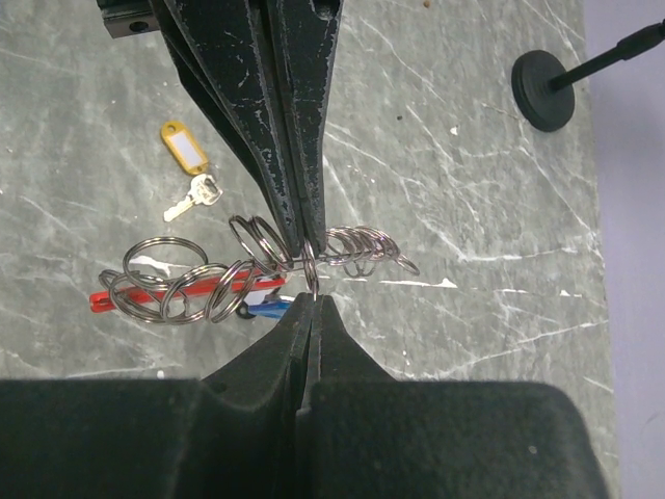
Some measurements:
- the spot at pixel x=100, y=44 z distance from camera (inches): 13.8
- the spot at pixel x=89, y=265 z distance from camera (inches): 12.9
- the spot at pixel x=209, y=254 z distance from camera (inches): 14.5
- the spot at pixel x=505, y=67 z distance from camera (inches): 22.8
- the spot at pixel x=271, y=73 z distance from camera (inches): 4.5
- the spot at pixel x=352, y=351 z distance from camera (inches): 3.7
